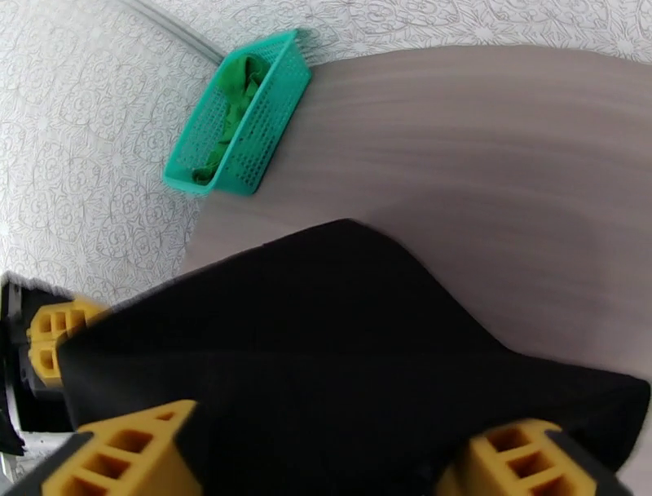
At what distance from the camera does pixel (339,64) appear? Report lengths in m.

0.582 m.

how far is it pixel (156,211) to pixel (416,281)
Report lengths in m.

0.611 m.

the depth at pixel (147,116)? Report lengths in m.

0.644 m.

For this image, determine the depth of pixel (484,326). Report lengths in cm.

31.1 cm.

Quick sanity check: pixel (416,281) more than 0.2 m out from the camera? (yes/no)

Yes.

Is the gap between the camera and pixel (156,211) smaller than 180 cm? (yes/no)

Yes.

